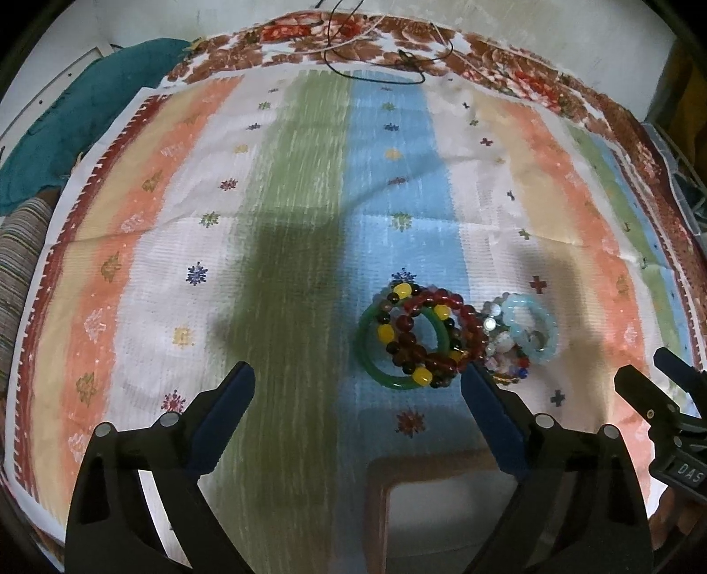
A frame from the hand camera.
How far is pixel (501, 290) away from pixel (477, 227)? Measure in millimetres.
71 mm
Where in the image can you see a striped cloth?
(300, 176)
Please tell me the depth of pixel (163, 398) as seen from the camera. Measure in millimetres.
167 mm
